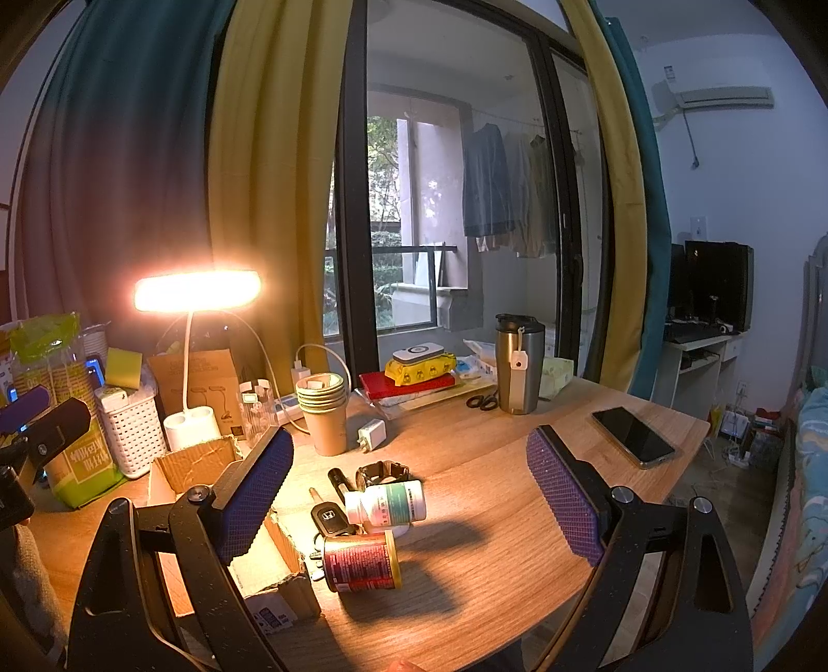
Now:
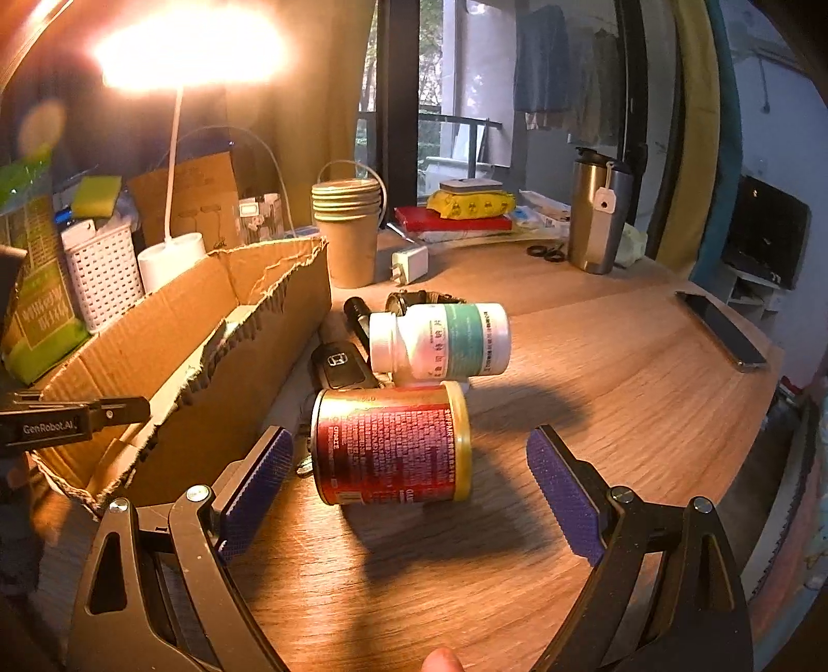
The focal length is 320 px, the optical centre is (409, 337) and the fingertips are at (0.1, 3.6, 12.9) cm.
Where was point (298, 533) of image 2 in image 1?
[318, 608]
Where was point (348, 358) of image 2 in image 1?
[334, 514]
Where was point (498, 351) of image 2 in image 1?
[417, 510]
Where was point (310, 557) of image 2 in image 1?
[325, 619]
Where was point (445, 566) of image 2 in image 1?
[396, 620]
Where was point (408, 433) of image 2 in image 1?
[367, 556]
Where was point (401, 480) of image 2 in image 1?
[366, 578]
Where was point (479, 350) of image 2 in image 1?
[407, 511]
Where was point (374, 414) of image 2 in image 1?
[351, 549]
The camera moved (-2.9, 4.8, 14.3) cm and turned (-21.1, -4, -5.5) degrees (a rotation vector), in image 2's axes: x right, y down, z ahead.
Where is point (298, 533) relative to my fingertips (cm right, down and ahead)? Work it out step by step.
In image 1: (318, 608)
Lens distortion: too large to triangulate
Depth ≈ 12.5 cm
Right of the camera ≈ -5.3 cm
Down from the camera ≈ 9.4 cm
Offset = (right, down, depth) - fingertips = (-5.3, 9.4, 12.5) - (0.1, 3.6, 12.9) = (-5.4, 5.8, -0.4) cm
Between the fingers? no
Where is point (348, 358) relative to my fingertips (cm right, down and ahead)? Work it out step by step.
In image 1: (334, 514)
Lens distortion: too large to triangulate
Depth ≈ 21.1 cm
Right of the camera ≈ -4.2 cm
Down from the camera ≈ 1.4 cm
Offset = (right, down, depth) - fingertips = (-4.2, 1.4, 21.1) - (0.1, 3.6, 12.9) = (-4.3, -2.2, 8.2) cm
Between the fingers? no
